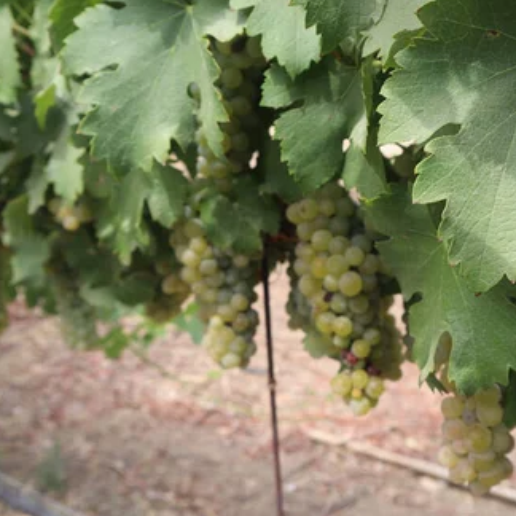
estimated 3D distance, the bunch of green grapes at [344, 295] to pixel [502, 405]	0.12 meters
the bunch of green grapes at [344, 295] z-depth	0.82 meters
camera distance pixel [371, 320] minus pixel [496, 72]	0.19 meters
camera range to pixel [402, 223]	0.73 meters
